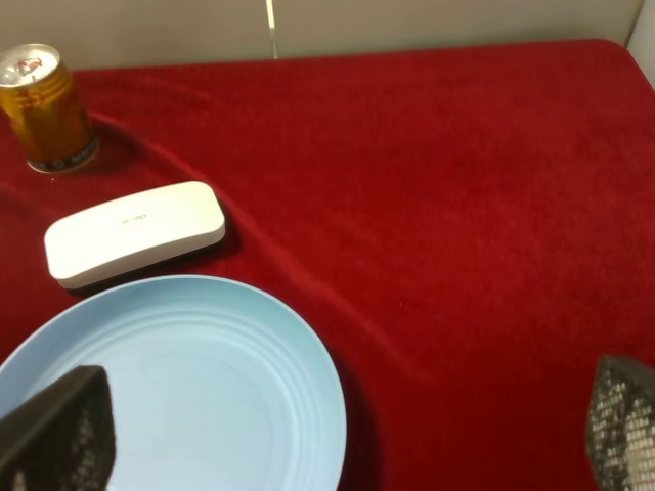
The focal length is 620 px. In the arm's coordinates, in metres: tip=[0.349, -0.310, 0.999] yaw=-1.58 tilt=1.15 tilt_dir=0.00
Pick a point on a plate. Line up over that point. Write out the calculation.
Plate: pixel (236, 410)
Going straight down, the gripper lands: below the image
Error right in the image ≈ -0.059 m
Error up in the image ≈ 0.134 m
Image right, in the arm's axes = (cos(yaw), sin(yaw)) = (cos(-1.58), sin(-1.58)) = (-0.009, -1.000)
Image up, in the arm's axes = (-sin(yaw), cos(yaw)) = (1.000, -0.009)
Move = error right * image right + error up * image up = -0.059 * (-0.009, -1.000) + 0.134 * (1.000, -0.009) = (0.135, 0.058) m
Goal = tip + move = (0.349, -0.310) + (0.135, 0.058) = (0.484, -0.252) m
Distance to move = sqrt(0.135^2 + 0.058^2) = 0.147 m
Already lined up (within 0.02 m)? 0.147 >= 0.02, so no
